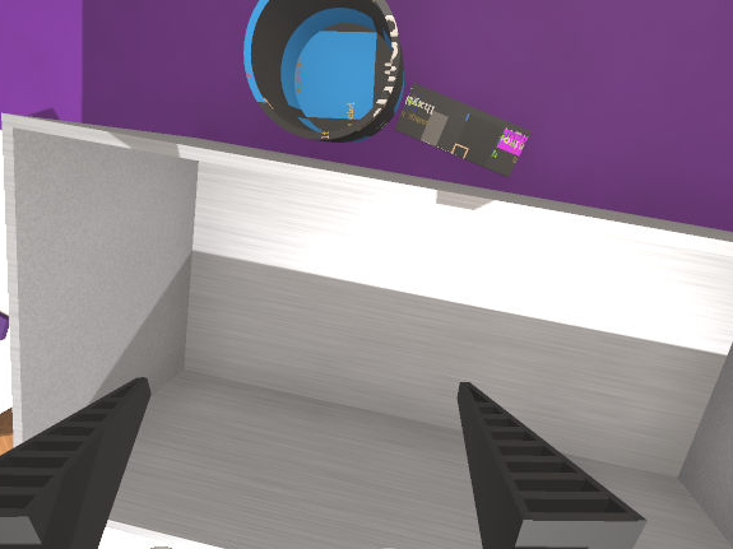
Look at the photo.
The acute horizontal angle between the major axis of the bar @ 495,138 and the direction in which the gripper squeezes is 21°.
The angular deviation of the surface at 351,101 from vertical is 90°.
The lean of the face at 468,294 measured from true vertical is 90°.
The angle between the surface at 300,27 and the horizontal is 88°.
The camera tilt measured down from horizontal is 76°.
